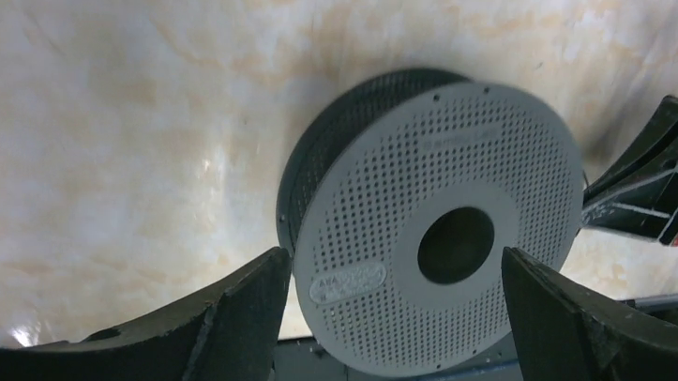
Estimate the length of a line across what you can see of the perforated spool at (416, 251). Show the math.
True size: about 19.1 cm
Endpoints: (334, 355), (537, 99)
Apparent size = sqrt((537 - 334)^2 + (355 - 99)^2) = 327 px
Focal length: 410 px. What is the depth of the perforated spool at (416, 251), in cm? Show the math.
Depth = focal length * true size / apparent size = 410 * 19.1 / 327 = 23.9 cm
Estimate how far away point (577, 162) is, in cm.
26.5
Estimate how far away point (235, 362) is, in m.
0.097
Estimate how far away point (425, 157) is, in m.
0.216
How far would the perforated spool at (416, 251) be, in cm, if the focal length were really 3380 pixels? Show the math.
Depth = focal length * true size / apparent size = 3380 * 19.1 / 327 = 197.4 cm
